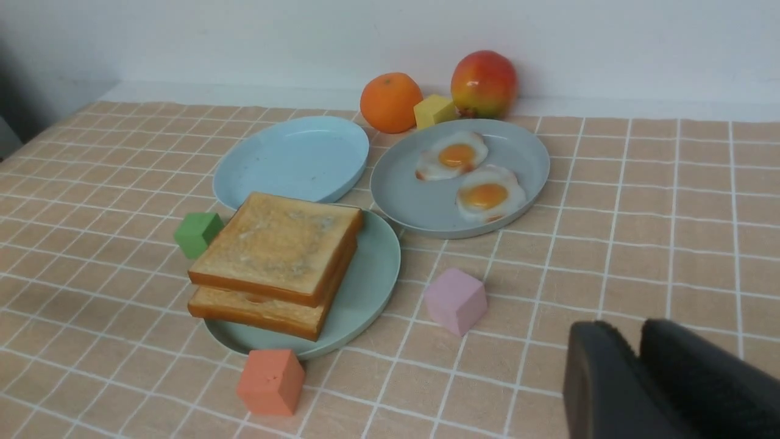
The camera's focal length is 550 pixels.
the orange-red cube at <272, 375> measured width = 5 cm.
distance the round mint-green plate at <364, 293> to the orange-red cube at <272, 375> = 12 cm.
